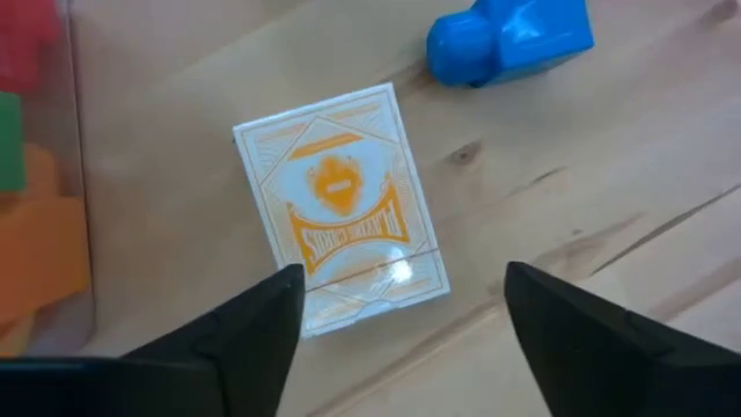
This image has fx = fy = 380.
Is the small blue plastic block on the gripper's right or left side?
Right
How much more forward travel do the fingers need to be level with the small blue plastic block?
5.8 centimetres
